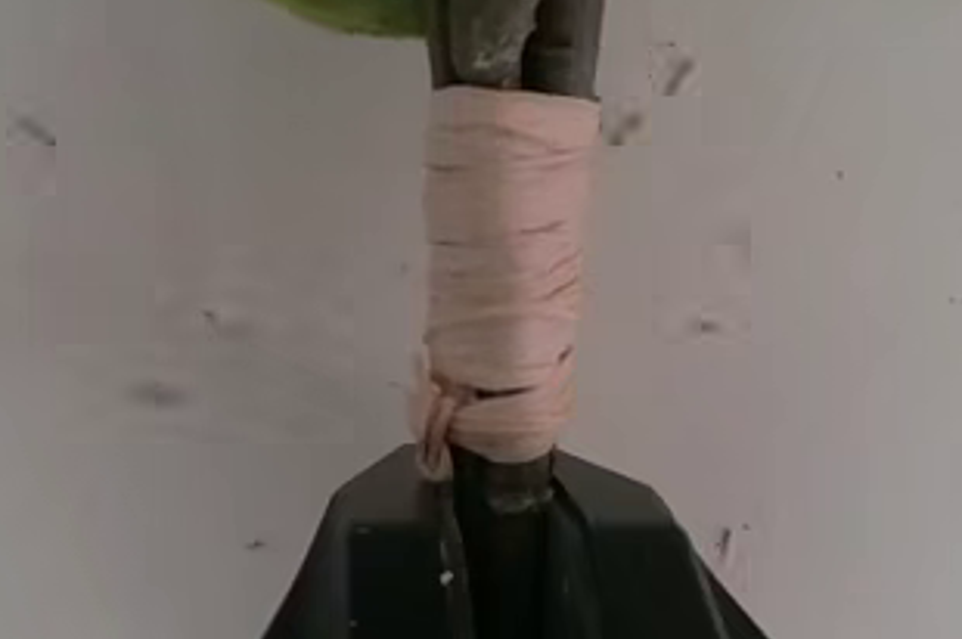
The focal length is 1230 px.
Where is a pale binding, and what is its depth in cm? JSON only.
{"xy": [504, 290], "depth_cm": 8.2}
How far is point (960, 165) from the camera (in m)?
0.12
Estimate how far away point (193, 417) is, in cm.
12.0
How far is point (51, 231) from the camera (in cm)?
11.7
